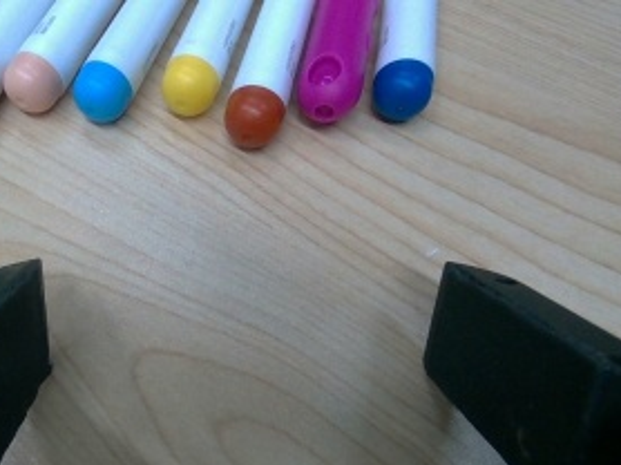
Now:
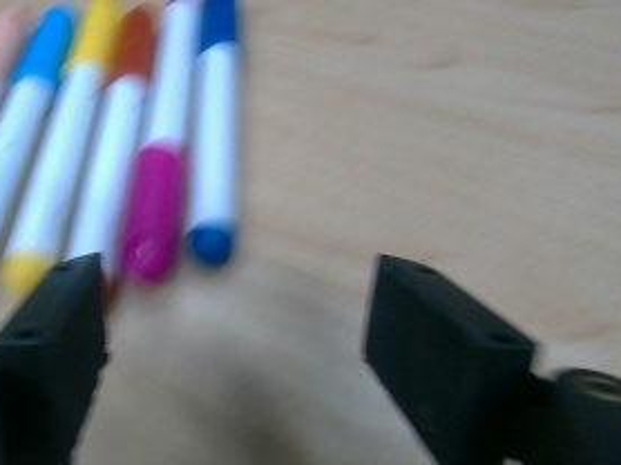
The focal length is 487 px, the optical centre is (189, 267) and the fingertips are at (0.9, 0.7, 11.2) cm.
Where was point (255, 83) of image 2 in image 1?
out of view
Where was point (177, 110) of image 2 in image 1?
out of view
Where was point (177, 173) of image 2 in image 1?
[372, 3]
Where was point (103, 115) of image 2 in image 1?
out of view
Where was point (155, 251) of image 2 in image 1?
[340, 81]
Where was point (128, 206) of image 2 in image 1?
[314, 24]
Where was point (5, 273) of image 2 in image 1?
[162, 83]
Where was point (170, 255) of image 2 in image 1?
[356, 91]
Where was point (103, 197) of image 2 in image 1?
[289, 10]
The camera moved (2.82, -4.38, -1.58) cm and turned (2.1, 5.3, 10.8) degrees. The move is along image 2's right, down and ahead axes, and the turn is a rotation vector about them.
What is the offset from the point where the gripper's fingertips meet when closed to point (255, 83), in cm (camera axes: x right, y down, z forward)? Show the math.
In image 1: out of view, so can't triangulate
Depth by eye ≈ 19.6 cm
Right of the camera = (x − centre x) × depth ÷ focal length = (255 − 189) × 19.6 ÷ 487 = 2.7 cm
Down from the camera = (y − centre y) × depth ÷ focal length = (83 − 267) × 19.6 ÷ 487 = -7.4 cm
Offset = (right, down, depth) − fingertips = (2.7, -7.4, 19.6) − (0.9, 0.7, 11.2) = (1.8, -8.1, 8.4) cm
If I closed now, would that point be between the fingertips? no
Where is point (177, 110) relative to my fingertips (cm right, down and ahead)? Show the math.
In image 1: out of view, so can't triangulate
Depth by eye ≈ 17.0 cm
Right of the camera = (x − centre x) × depth ÷ focal length = (177 − 189) × 17.0 ÷ 487 = -0.4 cm
Down from the camera = (y − centre y) × depth ÷ focal length = (110 − 267) × 17.0 ÷ 487 = -5.5 cm
Offset = (right, down, depth) − fingertips = (-0.4, -5.5, 17.0) − (0.9, 0.7, 11.2) = (-1.3, -6.2, 5.8) cm
If I closed now, would that point be between the fingertips? no
